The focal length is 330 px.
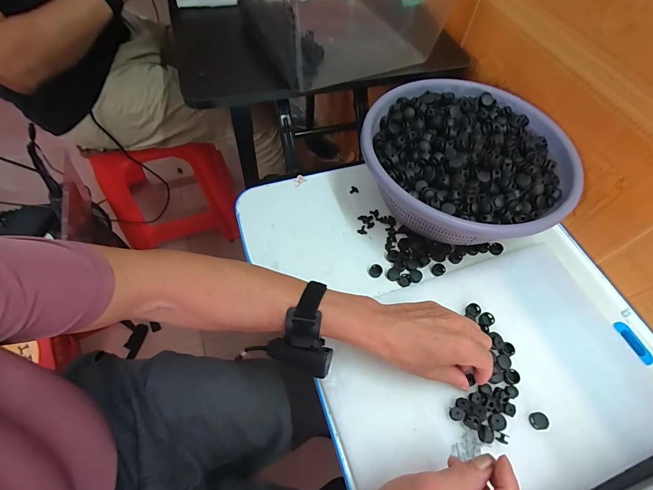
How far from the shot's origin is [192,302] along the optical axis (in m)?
0.32

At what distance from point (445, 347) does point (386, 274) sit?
153 mm

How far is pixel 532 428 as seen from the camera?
0.37 m

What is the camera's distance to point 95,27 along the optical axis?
0.54 m

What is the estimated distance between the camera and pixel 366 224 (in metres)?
0.51

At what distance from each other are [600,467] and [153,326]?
42.83 inches

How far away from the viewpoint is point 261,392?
1.537 feet

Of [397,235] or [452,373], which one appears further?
[397,235]

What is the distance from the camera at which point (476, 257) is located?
0.49 m

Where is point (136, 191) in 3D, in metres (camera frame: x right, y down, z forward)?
(-0.715, -0.203, 1.264)

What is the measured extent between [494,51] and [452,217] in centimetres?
39.0

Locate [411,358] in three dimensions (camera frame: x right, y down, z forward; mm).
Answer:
(86, 114, 336)

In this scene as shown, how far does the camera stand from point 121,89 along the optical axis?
0.69 metres

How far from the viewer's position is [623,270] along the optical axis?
0.47 m

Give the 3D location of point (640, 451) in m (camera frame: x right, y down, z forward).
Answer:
(0.335, 0.220, 0.357)

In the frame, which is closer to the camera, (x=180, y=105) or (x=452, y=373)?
(x=452, y=373)

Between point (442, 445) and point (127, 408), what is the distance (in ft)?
1.28

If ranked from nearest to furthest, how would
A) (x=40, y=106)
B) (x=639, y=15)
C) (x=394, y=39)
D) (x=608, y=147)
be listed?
(x=639, y=15) < (x=608, y=147) < (x=394, y=39) < (x=40, y=106)

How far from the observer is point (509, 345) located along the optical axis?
1.339 ft

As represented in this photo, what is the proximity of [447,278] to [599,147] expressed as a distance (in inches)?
10.80

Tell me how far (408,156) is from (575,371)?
1.098ft

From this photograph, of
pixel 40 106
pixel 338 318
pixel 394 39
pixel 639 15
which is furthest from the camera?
pixel 40 106

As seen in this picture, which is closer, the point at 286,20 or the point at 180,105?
the point at 286,20
